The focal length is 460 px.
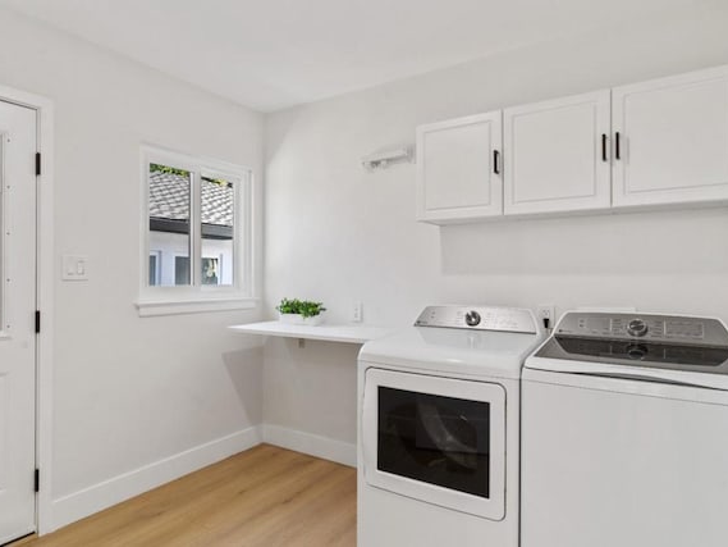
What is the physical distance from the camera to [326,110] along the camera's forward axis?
123 inches

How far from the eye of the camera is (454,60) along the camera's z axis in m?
2.60

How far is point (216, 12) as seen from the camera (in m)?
2.08

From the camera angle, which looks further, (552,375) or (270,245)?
(270,245)

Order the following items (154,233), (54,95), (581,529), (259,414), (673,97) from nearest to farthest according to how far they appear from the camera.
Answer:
(581,529) < (673,97) < (54,95) < (154,233) < (259,414)

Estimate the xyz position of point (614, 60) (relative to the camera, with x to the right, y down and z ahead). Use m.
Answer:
(1.21, -1.02, 2.23)

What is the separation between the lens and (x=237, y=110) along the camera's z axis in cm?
321

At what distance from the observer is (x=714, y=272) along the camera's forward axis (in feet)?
6.63

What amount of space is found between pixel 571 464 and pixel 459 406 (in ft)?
1.35

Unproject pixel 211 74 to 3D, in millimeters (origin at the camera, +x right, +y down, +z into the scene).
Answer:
(-925, -1203, 2748)

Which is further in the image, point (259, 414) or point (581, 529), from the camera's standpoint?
point (259, 414)

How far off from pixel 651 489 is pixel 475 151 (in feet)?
5.13

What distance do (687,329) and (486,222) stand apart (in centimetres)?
103

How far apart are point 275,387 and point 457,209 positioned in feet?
6.29

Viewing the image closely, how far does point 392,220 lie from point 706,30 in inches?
68.2

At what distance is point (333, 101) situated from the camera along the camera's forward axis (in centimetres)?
311

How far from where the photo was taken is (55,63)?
7.23 ft

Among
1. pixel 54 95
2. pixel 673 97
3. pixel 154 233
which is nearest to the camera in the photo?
pixel 673 97

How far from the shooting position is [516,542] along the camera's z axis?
65.0 inches

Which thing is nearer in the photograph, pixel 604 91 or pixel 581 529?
pixel 581 529

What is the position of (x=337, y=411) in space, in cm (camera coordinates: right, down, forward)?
(-18, 93, 306)

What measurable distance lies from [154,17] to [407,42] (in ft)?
4.07

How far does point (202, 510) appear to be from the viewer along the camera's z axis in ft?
7.88
